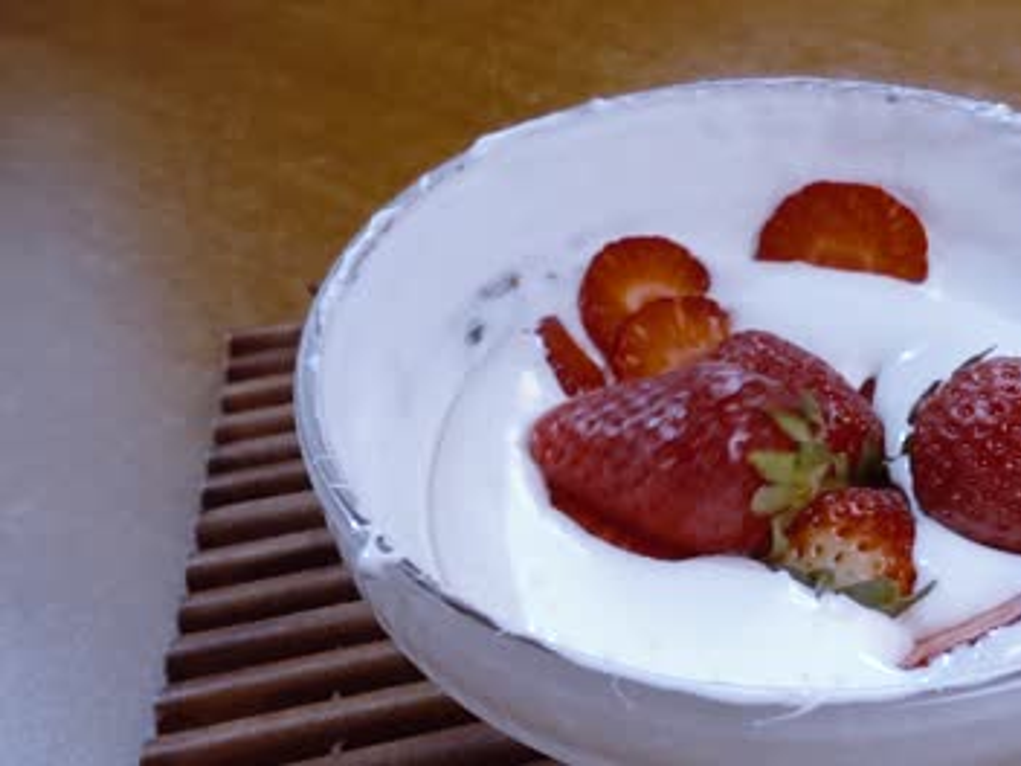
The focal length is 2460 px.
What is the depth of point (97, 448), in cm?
47.0
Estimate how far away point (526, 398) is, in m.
0.39
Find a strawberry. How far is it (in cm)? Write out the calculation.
Pixel: (685, 459)
Edge pixels: (535, 459), (842, 459)
Size in pixels = 842 − 535 = 307 px
Physical size ≈ 4.4 cm
Depth = focal length × physical size ÷ size in pixels = 2460 × 4.4 ÷ 307 = 35.3 cm
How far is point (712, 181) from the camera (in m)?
0.42
